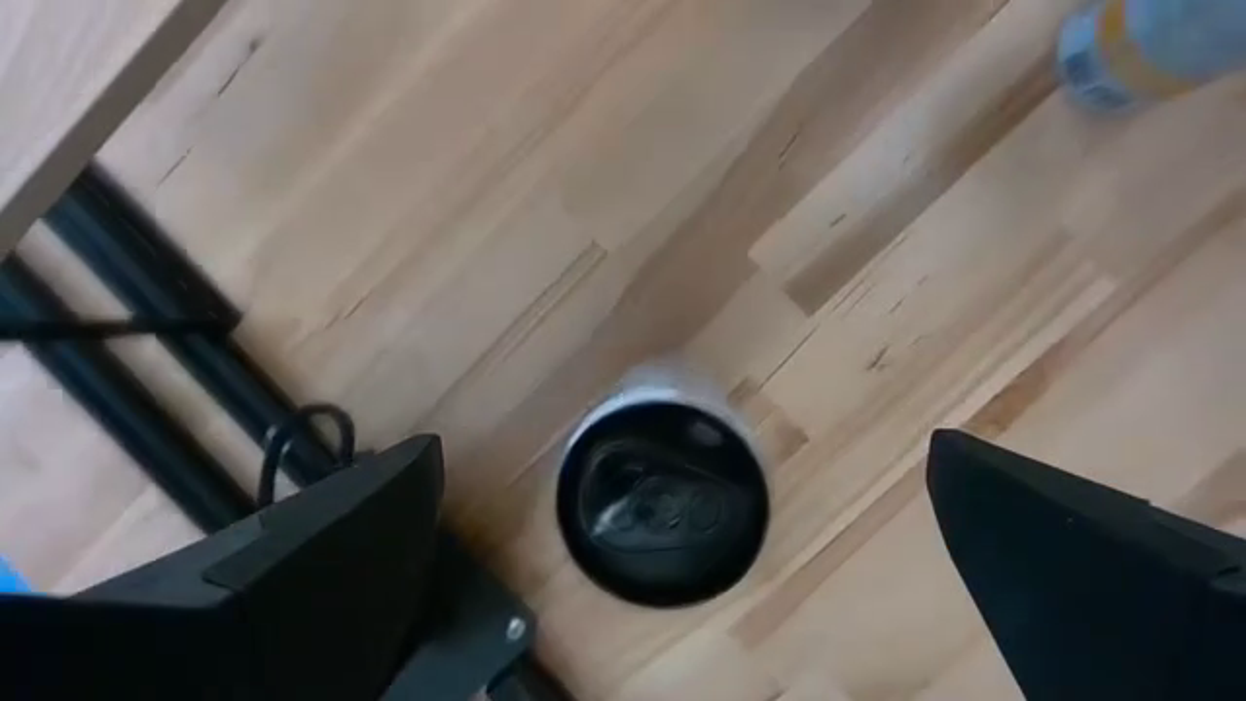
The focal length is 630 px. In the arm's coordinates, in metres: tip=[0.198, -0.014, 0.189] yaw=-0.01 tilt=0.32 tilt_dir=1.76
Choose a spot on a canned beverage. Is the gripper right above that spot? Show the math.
Canned beverage: pixel (1143, 49)
Spot straight below the gripper: (677, 380)
Offset right in the picture ≈ 0.180 m
Offset up in the picture ≈ 0.132 m
Picture right, in the arm's axes = (cos(yaw), sin(yaw)) = (cos(-0.01), sin(-0.01)) = (1.000, -0.010)
Picture up, in the arm's axes = (-sin(yaw), cos(yaw)) = (0.010, 1.000)
Move = offset right × picture right + offset up × picture up = 0.180 × (1.000, -0.010) + 0.132 × (0.010, 1.000) = (0.181, 0.130) m
Target = tip + move = (0.198, -0.014) + (0.181, 0.130) = (0.379, 0.116) m
Length of the move = √(0.181² + 0.130²) = 0.223 m
Lined up (within 0.02 m)? 0.223 ≥ 0.02, so no
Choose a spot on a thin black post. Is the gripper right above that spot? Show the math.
Thin black post: pixel (88, 370)
Spot straight below the gripper: (677, 380)
Offset right in the picture ≈ -0.297 m
Offset up in the picture ≈ 0.007 m
Picture right, in the arm's axes = (cos(yaw), sin(yaw)) = (cos(-0.01), sin(-0.01)) = (1.000, -0.010)
Picture up, in the arm's axes = (-sin(yaw), cos(yaw)) = (0.010, 1.000)
Move = offset right × picture right + offset up × picture up = -0.297 × (1.000, -0.010) + 0.007 × (0.010, 1.000) = (-0.297, 0.010) m
Target = tip + move = (0.198, -0.014) + (-0.297, 0.010) = (-0.099, -0.004) m
Length of the move = √((-0.297)² + 0.010²) = 0.297 m
Lined up (within 0.02 m)? 0.297 ≥ 0.02, so no
